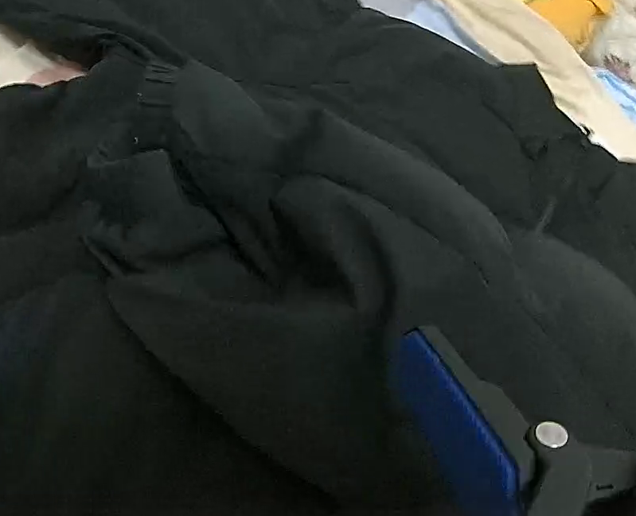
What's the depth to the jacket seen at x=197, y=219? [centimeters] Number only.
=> 18.6
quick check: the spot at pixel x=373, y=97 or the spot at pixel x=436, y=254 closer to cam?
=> spot at pixel x=436, y=254
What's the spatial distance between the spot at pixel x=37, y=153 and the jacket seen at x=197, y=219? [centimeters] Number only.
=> 10.0
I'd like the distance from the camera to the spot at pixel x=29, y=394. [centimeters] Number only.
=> 15.5
